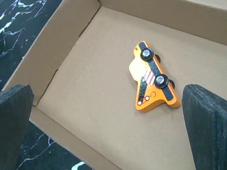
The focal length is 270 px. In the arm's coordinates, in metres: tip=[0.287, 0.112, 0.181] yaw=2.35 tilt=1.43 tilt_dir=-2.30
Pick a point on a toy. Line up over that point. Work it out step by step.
Toy: pixel (152, 85)
Going straight down, the gripper lands at: (172, 150)
Gap right in the picture ≈ -0.010 m
Gap up in the picture ≈ 0.067 m
Picture right, in the arm's axes = (cos(yaw), sin(yaw)) = (cos(2.35), sin(2.35)) = (-0.703, 0.711)
Picture up, in the arm's axes = (-sin(yaw), cos(yaw)) = (-0.711, -0.703)
Move = gap right × picture right + gap up × picture up = -0.010 × (-0.703, 0.711) + 0.067 × (-0.711, -0.703) = (-0.041, -0.054) m
Target = tip + move = (0.287, 0.112) + (-0.041, -0.054) = (0.246, 0.058) m
Length of the move = √((-0.041)² + (-0.054)²) = 0.068 m
Lined up before the move (within 0.02 m)? 0.068 ≥ 0.02, so no
